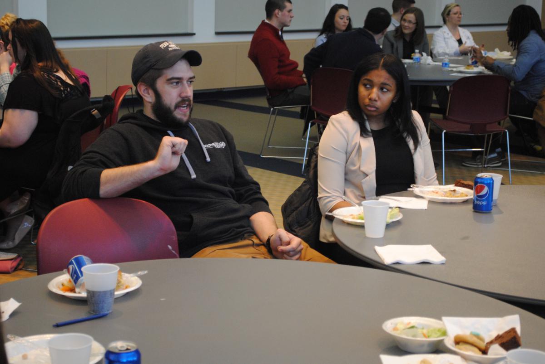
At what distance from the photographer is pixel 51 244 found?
1.93m

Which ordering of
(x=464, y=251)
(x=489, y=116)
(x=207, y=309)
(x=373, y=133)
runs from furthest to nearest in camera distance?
(x=489, y=116), (x=373, y=133), (x=464, y=251), (x=207, y=309)

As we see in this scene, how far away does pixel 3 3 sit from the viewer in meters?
7.71

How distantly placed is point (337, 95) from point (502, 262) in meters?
3.83

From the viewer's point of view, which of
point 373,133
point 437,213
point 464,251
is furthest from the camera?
point 373,133

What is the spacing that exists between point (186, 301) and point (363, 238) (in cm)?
71

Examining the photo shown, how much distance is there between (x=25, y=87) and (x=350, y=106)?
175 cm

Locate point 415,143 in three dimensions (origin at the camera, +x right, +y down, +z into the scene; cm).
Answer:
(59, -16, 288)

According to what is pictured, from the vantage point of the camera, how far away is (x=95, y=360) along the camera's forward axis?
1190mm

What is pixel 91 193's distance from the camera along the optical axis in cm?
210

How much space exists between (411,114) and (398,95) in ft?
0.33

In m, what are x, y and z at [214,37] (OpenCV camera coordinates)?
(-0.83, -2.07, 9.91)

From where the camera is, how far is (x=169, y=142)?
6.88ft

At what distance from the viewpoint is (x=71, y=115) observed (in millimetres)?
3689

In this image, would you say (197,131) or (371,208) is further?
(197,131)

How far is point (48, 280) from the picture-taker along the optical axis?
1620mm

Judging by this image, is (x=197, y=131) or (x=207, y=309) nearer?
(x=207, y=309)

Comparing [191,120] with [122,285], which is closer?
[122,285]

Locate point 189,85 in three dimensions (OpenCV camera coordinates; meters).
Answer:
(-0.30, -0.35, 2.51)

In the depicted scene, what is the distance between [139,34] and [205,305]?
801 cm

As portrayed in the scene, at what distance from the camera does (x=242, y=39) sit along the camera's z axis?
10.2m

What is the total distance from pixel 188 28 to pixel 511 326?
8807 millimetres

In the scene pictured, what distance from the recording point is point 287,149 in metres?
6.90
